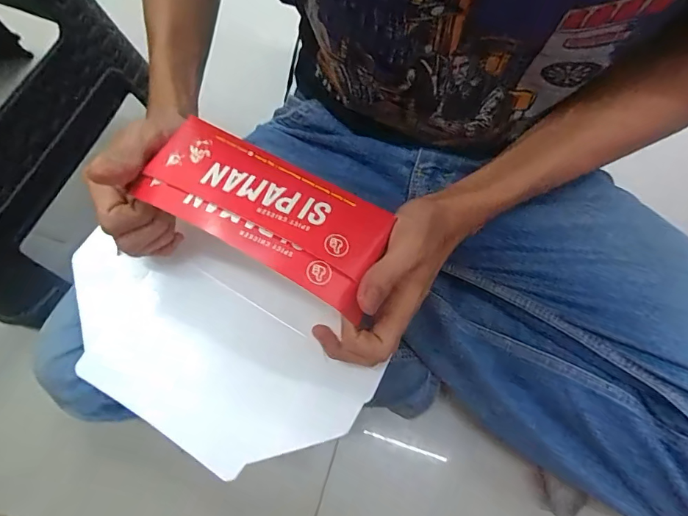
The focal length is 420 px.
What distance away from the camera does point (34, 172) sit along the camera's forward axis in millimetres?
422

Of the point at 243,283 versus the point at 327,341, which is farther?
the point at 243,283

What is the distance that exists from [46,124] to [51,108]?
0.055ft

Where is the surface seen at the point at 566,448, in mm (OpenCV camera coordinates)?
(176, 151, 333)

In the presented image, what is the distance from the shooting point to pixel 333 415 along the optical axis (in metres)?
0.328

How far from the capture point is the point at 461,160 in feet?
1.235

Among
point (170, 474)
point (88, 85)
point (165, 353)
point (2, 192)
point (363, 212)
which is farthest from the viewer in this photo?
point (170, 474)

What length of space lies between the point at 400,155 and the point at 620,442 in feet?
0.946

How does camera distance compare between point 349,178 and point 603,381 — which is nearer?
point 603,381

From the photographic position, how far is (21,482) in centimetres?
46.1

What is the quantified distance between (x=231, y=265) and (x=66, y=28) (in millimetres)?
293

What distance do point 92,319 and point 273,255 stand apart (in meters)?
0.193

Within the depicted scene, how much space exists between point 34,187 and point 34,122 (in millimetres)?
65

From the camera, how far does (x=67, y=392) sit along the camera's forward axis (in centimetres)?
37.4

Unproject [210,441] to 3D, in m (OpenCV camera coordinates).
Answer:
(-0.104, 0.144, 0.329)

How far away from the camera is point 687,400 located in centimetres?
27.8

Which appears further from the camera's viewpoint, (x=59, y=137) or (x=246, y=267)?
(x=59, y=137)

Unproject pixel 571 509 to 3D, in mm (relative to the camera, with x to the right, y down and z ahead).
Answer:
(208, 229, 384)

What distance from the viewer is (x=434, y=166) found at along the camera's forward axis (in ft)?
1.258

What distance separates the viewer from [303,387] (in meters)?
0.345

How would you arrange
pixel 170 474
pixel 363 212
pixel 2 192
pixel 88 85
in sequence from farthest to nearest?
pixel 170 474, pixel 88 85, pixel 2 192, pixel 363 212

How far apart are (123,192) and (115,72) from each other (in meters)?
0.256

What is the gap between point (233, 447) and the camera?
327 millimetres
